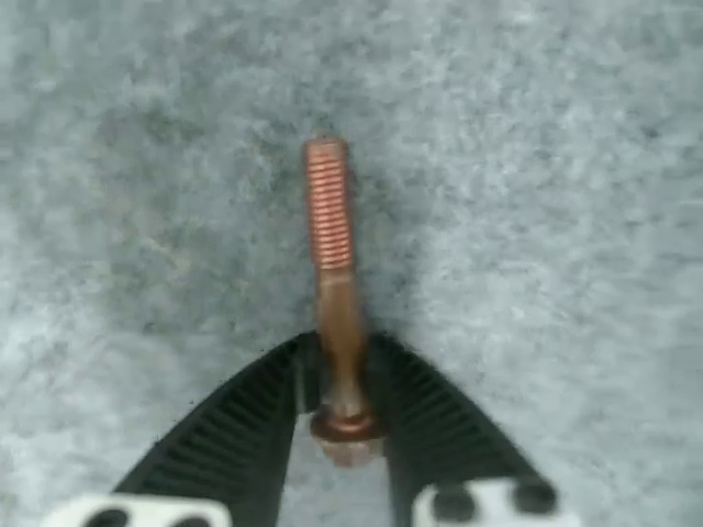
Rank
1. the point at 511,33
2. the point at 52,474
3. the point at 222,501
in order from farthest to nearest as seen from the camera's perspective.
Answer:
the point at 52,474 → the point at 511,33 → the point at 222,501

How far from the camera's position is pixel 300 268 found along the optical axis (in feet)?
0.468

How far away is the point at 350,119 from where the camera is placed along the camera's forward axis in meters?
0.126

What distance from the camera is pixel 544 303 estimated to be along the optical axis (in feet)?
0.471

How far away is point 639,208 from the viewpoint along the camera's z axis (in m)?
0.132

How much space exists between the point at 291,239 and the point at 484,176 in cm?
5.5

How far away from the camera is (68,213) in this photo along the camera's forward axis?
13.7 centimetres

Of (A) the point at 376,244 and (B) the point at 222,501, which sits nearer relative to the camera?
(B) the point at 222,501

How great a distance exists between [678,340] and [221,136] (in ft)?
0.463

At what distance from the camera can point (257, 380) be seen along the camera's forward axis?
0.110m

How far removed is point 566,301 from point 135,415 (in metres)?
0.138

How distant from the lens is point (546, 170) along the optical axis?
129mm

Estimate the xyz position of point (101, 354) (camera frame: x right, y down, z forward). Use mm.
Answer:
(-74, 29, 155)

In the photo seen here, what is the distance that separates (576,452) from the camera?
0.163 metres

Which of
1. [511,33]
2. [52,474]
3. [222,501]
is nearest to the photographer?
[222,501]

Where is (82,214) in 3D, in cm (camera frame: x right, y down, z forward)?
(-7.1, -1.3, 13.7)

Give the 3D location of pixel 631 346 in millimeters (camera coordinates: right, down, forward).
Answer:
(85, 25, 147)

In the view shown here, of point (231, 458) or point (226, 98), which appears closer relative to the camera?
point (231, 458)

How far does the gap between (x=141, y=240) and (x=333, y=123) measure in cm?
6.3

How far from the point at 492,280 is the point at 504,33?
6.4cm

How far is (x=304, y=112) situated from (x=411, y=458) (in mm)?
85

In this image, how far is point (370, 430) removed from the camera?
12.6cm

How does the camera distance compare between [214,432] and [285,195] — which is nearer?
[214,432]
